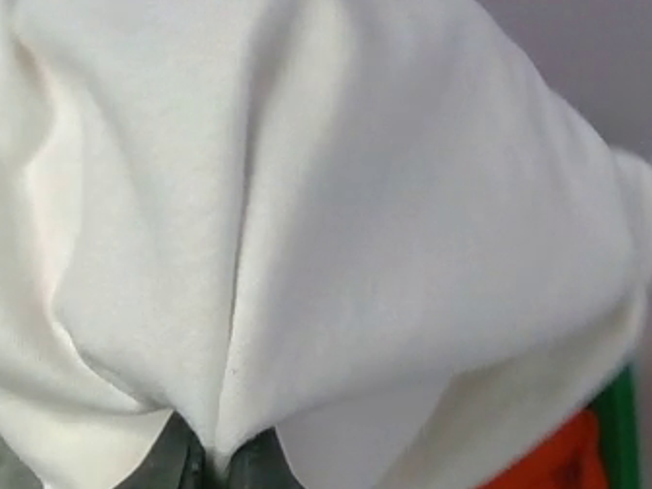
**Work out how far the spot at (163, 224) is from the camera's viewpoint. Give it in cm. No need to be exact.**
The depth is 13 centimeters.

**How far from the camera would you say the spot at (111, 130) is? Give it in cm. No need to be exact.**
Its depth is about 14 centimeters.

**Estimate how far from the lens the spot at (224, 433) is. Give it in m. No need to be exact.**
It's about 0.12 meters away.

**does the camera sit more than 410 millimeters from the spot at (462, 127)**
No

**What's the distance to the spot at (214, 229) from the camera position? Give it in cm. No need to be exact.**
About 13 centimeters.

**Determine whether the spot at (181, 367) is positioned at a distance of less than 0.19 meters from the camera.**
Yes

